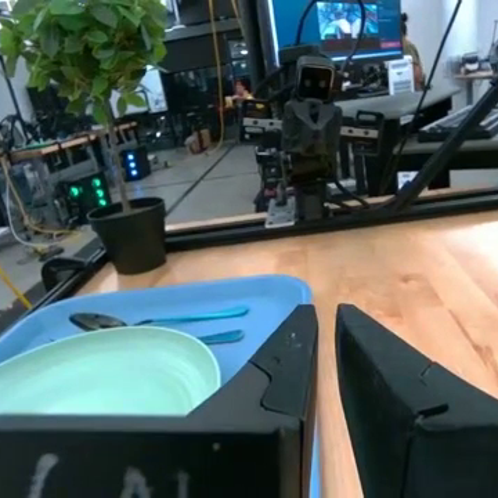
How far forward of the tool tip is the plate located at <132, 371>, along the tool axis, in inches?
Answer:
10.4 in
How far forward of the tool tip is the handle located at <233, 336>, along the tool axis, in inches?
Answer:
12.5 in
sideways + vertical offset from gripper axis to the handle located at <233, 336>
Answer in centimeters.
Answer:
6.3 cm to the left and 18.8 cm down
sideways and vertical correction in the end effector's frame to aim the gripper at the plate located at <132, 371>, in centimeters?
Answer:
15.4 cm to the left and 19.5 cm down
